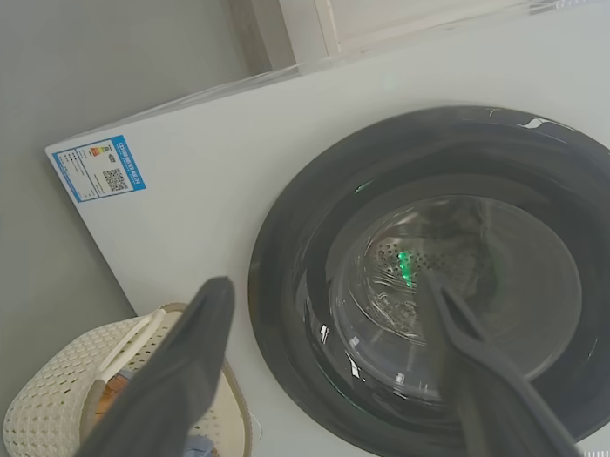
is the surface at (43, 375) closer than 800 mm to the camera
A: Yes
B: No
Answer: A: Yes
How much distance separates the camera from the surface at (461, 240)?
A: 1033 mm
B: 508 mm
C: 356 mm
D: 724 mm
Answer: B: 508 mm
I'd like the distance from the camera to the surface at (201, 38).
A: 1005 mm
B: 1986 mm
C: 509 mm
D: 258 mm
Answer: A: 1005 mm
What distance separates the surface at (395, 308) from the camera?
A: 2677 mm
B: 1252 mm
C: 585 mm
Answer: C: 585 mm
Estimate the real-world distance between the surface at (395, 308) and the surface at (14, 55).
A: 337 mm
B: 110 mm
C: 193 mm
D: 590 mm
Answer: D: 590 mm
